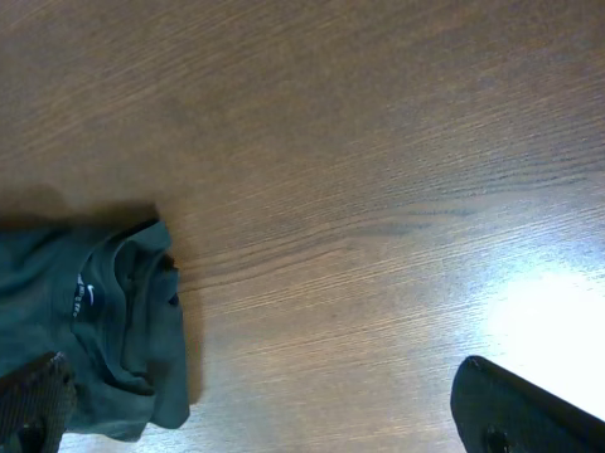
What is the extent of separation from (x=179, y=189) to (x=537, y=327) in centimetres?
31.5

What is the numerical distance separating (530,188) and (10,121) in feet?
1.448

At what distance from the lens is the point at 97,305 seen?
0.346 meters

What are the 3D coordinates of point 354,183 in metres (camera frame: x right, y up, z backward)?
(0.041, 0.035, -0.331)

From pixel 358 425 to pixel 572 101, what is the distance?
1.038 ft

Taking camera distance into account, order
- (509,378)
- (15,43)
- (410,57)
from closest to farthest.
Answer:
(509,378) → (410,57) → (15,43)

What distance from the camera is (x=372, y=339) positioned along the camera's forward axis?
1.191 feet

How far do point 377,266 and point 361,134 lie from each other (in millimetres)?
109

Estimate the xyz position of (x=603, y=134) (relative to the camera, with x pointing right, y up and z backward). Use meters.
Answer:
(0.209, 0.065, -0.305)

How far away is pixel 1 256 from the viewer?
1.123 ft

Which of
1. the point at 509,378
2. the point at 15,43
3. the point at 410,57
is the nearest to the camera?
the point at 509,378

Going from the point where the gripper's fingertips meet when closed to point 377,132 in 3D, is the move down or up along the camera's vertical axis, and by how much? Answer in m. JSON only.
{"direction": "up", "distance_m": 0.106}

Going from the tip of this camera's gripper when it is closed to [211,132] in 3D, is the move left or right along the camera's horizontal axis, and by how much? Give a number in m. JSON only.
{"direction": "left", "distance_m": 0.066}

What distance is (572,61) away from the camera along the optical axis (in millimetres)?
296

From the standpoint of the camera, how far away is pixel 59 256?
34.2 centimetres

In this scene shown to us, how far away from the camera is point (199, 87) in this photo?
0.324 meters

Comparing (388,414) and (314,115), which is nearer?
(314,115)

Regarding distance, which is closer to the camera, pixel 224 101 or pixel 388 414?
pixel 224 101

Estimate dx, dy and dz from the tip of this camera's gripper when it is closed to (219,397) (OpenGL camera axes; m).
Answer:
(-0.072, -0.134, -0.302)

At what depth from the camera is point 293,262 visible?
1.158 ft

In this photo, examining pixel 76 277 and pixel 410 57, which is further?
pixel 76 277

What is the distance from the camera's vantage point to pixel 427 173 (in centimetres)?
32.4

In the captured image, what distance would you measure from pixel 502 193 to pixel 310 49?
0.591 ft

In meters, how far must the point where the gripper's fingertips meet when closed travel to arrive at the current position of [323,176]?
0.251

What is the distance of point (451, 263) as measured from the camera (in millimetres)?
339

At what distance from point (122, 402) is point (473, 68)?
1.297 feet

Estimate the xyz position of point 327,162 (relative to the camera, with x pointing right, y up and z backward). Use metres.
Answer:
(0.019, 0.051, -0.329)
